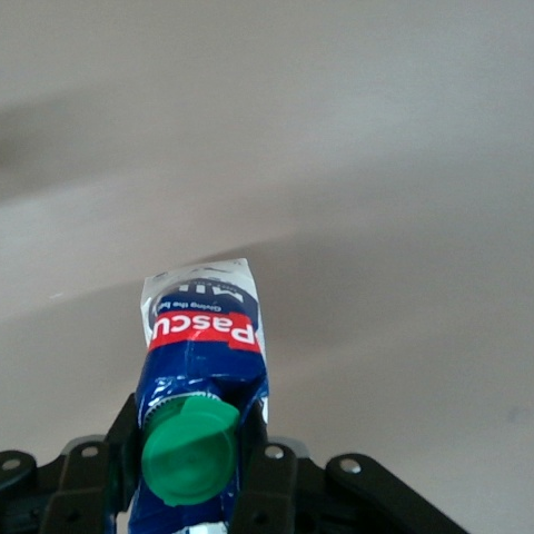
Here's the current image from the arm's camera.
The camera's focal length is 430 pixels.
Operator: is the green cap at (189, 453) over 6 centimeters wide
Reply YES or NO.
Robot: NO
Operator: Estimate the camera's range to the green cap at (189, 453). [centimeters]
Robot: 12.7 centimeters
